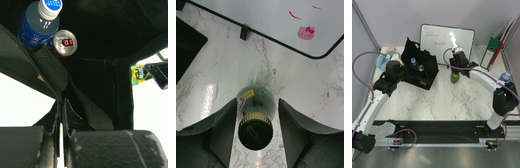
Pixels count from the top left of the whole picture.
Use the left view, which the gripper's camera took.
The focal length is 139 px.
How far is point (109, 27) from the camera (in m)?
0.239
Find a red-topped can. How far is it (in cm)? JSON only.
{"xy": [65, 42], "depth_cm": 27.7}
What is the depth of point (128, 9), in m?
0.193
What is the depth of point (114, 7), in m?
0.206
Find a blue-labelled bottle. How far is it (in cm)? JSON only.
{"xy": [39, 22], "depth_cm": 22.1}
